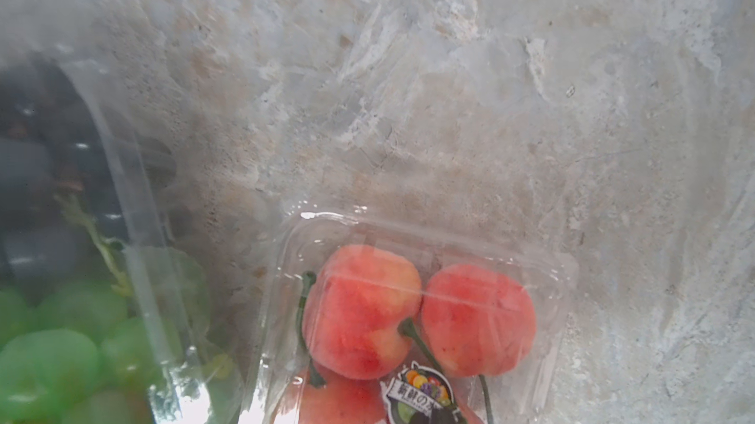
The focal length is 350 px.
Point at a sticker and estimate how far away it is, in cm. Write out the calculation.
Location: (420, 390)
Opposite edges: (386, 411), (444, 378)
Apparent size = √((444 − 386)² + (411 − 378)²) = 67 px
Actual size ≈ 2.1 cm
Depth = focal length × actual size ÷ apparent size = 350 × 2.1 ÷ 67 = 11.0 cm
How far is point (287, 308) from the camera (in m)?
0.149
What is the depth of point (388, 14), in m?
0.146
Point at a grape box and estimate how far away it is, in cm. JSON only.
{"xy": [38, 370], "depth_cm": 8.3}
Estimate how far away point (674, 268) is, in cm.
16.5
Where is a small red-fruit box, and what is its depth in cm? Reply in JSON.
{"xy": [366, 311], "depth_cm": 11.6}
